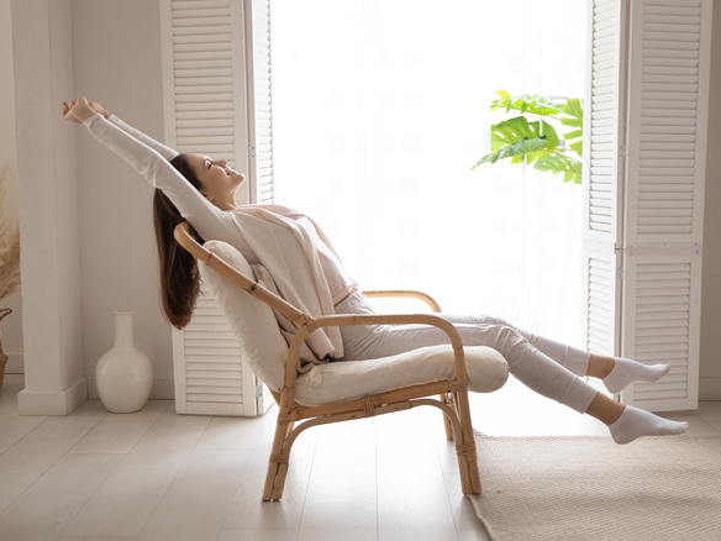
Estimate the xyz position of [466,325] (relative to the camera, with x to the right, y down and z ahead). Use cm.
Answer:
(37, 19, 332)

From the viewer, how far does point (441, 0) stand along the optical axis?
5795mm

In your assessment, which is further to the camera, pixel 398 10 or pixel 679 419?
pixel 398 10

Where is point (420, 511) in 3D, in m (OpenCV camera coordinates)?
(0.19, 0.77, 2.98)

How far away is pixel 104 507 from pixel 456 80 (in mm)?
3675

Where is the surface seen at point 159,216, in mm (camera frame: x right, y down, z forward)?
(-703, -188, 3321)

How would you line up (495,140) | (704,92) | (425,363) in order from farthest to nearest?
(495,140) > (704,92) > (425,363)

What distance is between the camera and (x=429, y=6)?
18.9ft

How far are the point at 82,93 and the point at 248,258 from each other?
1.59 metres

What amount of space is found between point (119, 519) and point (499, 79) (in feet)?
12.8

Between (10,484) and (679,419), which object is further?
(679,419)

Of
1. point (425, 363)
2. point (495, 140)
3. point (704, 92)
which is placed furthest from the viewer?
point (495, 140)

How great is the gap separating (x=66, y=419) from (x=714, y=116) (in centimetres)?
322

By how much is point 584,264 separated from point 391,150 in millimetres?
1847

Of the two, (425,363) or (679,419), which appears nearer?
(425,363)

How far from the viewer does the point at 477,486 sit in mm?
3082

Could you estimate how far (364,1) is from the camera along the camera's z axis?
5.74 meters

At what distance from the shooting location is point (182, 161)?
3.44 metres

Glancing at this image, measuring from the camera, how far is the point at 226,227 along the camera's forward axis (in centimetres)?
328

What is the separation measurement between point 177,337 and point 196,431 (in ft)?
1.46

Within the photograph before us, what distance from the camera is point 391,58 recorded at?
578 centimetres

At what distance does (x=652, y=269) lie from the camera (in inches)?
159

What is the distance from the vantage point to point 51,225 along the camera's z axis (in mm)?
4180
